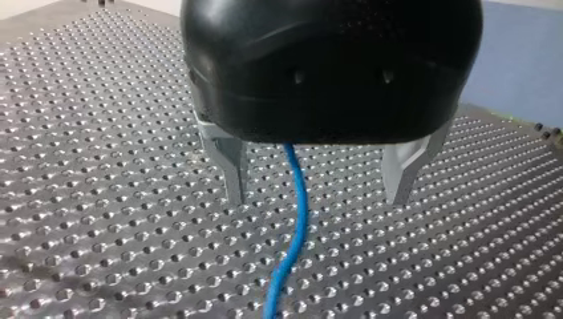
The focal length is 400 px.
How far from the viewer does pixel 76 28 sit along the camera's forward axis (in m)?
0.549

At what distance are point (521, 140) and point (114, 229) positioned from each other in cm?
57.2

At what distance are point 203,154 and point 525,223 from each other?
33.7 cm

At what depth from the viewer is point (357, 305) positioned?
29.1 centimetres

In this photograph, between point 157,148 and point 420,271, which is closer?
point 420,271

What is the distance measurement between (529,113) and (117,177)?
81.1 cm

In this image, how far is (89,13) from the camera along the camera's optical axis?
1.970 feet

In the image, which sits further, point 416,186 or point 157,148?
point 416,186

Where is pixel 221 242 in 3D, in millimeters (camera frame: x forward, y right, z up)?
(305, -49, -53)

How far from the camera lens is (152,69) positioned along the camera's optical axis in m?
0.506

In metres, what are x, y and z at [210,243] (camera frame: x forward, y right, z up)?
(0.303, -0.057, -0.054)

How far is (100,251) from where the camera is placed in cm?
27.4

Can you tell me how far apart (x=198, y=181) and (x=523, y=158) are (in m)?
0.444

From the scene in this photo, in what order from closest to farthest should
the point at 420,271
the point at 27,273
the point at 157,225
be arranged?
1. the point at 27,273
2. the point at 157,225
3. the point at 420,271

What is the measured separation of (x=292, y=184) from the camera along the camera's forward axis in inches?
15.16

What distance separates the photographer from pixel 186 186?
34.7 cm

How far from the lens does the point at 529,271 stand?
0.360m

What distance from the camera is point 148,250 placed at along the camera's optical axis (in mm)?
285

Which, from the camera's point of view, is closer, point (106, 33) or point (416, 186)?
point (416, 186)

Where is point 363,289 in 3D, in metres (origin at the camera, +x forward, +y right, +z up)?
(0.300, 0.057, -0.087)

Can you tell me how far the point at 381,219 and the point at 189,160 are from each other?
188mm

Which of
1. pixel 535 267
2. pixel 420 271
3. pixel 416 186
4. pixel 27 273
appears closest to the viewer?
pixel 27 273

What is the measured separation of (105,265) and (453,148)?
16.98 inches
